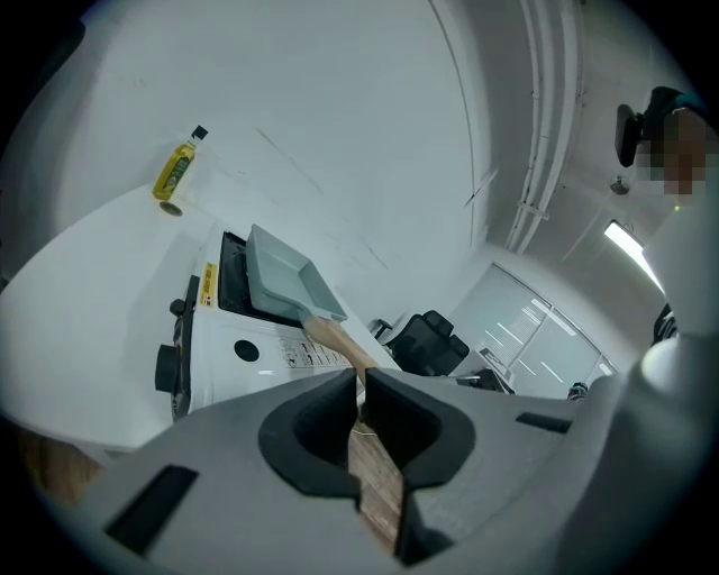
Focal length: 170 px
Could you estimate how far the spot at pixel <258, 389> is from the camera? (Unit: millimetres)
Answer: 110 millimetres, roughly.
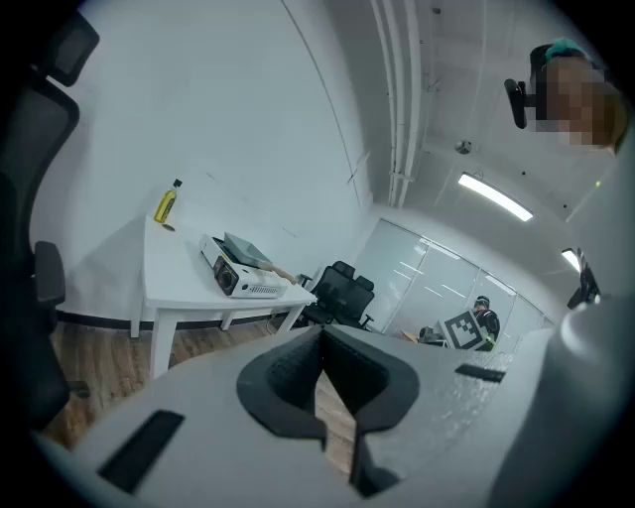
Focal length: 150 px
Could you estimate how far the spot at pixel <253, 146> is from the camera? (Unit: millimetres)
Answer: 740 millimetres, roughly.
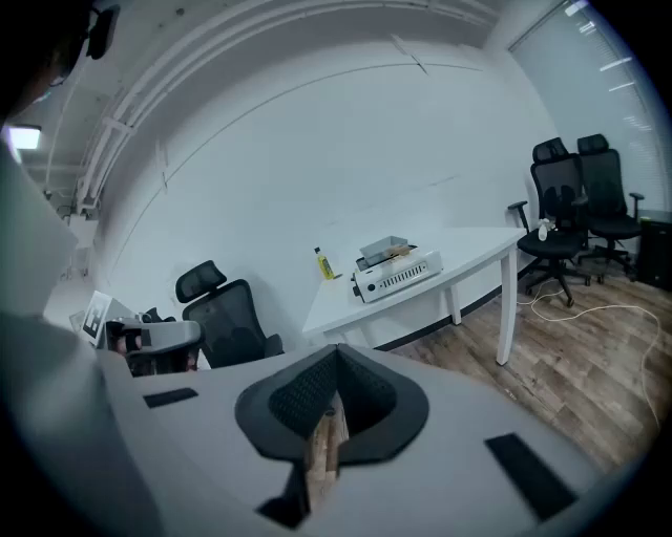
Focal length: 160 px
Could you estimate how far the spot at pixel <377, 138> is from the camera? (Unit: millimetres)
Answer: 871 millimetres, roughly.
